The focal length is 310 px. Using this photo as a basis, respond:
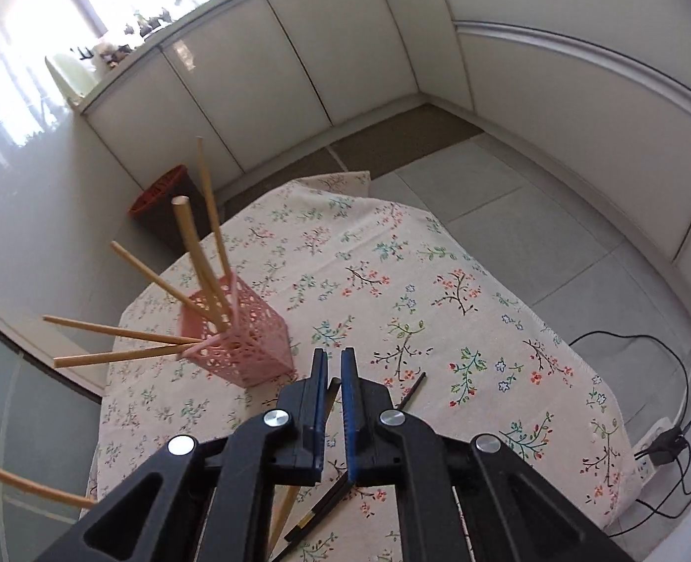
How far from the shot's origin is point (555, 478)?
6.05 inches

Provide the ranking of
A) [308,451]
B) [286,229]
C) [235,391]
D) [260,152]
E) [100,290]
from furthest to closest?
[260,152] > [100,290] > [286,229] > [235,391] > [308,451]

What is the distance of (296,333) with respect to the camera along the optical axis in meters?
0.33

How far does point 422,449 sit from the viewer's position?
2.59 inches

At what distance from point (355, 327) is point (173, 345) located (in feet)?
0.59

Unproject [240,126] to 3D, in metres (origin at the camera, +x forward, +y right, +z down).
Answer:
(0.991, -0.386, -0.578)

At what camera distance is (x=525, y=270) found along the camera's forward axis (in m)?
0.55

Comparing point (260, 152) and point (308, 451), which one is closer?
point (308, 451)

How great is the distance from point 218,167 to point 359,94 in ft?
2.04

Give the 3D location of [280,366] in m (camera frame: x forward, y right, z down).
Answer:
(0.294, -0.064, 0.086)

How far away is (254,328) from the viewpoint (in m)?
0.27

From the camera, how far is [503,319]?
9.98 inches

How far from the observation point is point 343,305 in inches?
13.07

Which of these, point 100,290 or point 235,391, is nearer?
point 235,391

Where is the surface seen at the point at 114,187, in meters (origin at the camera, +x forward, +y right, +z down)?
(0.832, -0.829, -0.341)

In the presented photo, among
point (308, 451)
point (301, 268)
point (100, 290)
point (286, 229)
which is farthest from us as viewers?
point (100, 290)

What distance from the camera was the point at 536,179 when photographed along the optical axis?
2.214ft

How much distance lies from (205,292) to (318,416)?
144 mm

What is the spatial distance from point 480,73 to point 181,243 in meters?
1.10

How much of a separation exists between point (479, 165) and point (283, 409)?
0.90 meters

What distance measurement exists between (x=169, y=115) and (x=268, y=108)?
1.226 ft

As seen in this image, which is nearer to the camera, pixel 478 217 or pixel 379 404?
pixel 379 404

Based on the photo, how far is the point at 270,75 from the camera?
2.901ft
